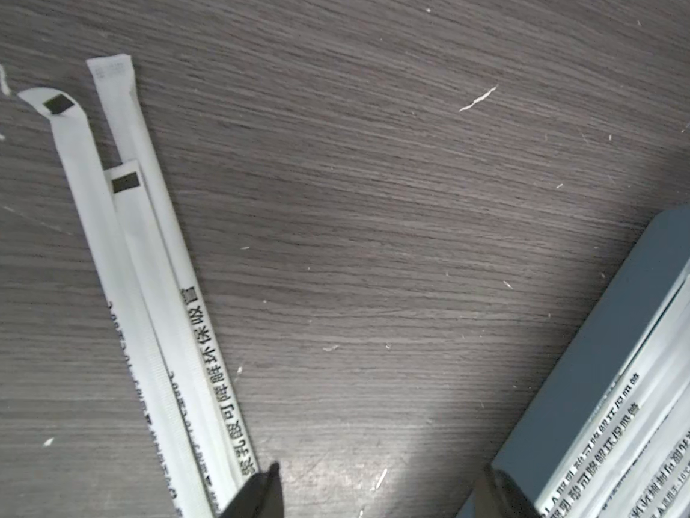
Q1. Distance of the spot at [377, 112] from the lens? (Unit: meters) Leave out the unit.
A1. 0.179

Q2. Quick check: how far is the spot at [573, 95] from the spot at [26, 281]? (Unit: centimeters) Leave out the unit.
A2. 25.2

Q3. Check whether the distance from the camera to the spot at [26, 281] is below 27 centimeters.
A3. Yes

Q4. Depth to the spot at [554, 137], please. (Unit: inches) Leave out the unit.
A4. 8.0

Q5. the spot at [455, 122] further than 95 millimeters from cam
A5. Yes

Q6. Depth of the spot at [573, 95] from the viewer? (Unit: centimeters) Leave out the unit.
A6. 20.6

